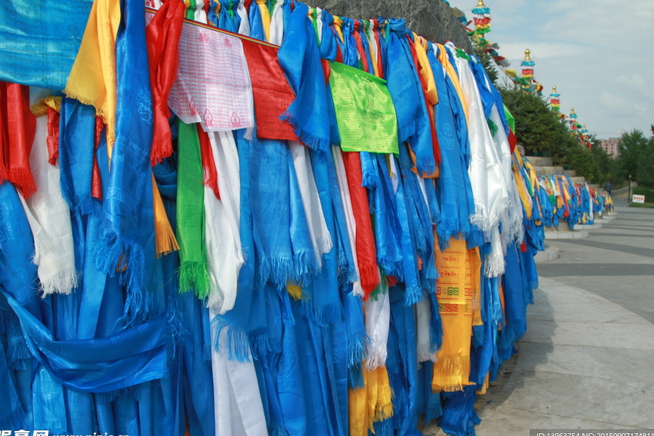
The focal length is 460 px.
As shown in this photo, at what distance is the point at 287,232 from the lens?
6.28ft

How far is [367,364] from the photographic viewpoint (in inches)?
85.0

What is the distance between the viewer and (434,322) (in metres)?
2.58

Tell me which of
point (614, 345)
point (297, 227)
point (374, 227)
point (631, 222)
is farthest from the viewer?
point (631, 222)

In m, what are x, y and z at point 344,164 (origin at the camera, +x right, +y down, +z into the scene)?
(0.09, -0.26, 2.26)

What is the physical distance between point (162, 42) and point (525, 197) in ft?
9.88

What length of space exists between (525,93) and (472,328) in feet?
45.3

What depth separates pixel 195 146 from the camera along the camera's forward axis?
1.80m

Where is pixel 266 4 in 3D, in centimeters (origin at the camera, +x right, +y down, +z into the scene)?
(-28, -98, 213)

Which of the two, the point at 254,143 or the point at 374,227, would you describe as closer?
the point at 254,143

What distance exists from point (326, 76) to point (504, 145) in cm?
152

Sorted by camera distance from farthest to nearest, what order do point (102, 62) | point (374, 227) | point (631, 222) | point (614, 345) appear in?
point (631, 222) → point (614, 345) → point (374, 227) → point (102, 62)

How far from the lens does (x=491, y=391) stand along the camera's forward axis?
3.25 metres

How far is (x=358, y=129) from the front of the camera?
226cm

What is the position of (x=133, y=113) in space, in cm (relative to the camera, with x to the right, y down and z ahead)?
(-65, -35, 158)

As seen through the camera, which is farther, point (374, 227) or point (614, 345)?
point (614, 345)

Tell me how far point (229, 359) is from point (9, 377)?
69 cm

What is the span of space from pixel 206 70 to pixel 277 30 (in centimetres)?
48

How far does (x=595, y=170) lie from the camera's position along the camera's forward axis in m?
23.7

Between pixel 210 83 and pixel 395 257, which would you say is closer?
pixel 210 83

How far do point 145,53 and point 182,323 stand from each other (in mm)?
983

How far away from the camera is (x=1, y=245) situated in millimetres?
1469

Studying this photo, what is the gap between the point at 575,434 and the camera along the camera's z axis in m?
2.60
